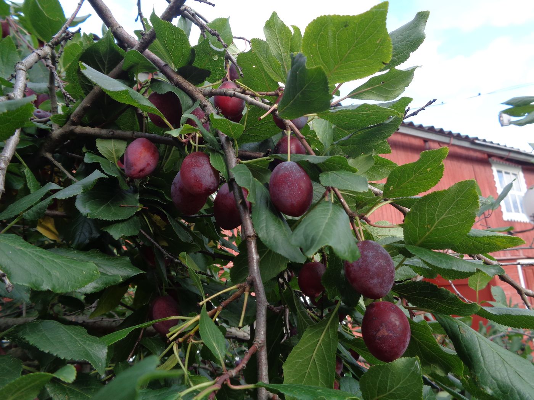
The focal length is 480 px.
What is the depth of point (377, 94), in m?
0.380
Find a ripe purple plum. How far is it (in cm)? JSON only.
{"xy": [385, 330], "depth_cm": 30.7}
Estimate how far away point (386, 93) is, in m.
0.378
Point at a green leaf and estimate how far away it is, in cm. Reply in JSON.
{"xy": [452, 264], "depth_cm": 30.3}
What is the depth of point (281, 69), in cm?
37.0
